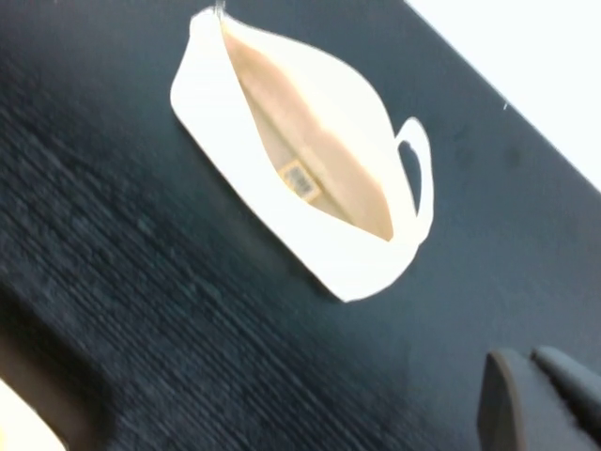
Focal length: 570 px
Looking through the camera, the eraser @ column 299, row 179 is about 42.0 cm away.
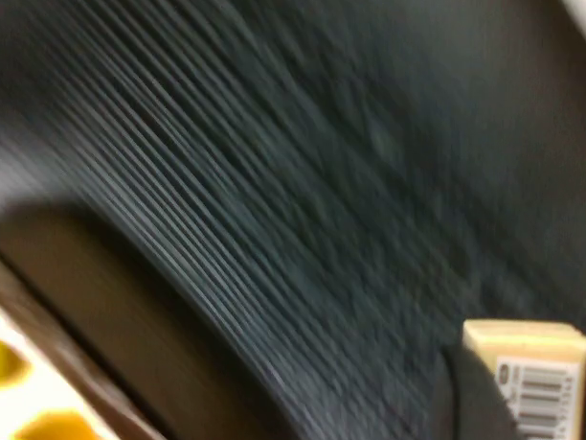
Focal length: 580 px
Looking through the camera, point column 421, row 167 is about 23.6 cm away.
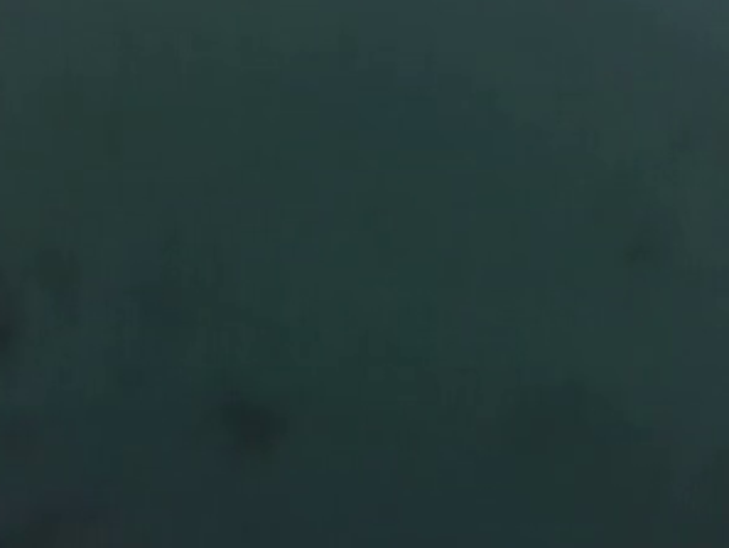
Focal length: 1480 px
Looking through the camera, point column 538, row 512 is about 40.7 cm away.
